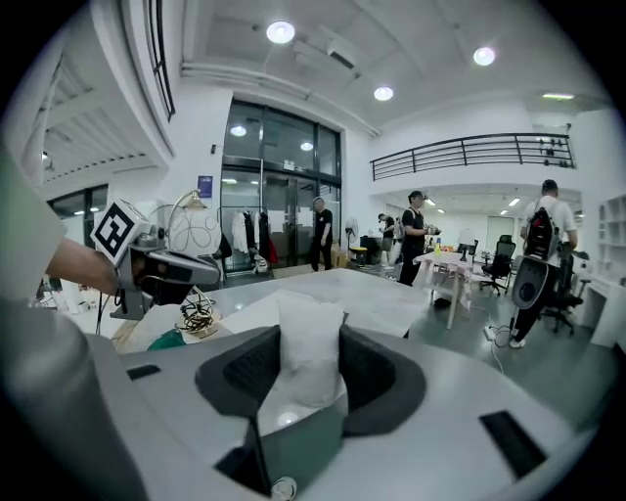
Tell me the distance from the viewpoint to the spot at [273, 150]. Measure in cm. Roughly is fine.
316 centimetres
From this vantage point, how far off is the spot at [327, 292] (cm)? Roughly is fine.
68 centimetres
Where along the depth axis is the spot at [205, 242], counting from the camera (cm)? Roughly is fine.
30 centimetres
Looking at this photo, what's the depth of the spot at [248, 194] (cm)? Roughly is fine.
301 centimetres
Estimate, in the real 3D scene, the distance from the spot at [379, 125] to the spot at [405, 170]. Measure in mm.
2029 millimetres
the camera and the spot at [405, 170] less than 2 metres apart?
nope
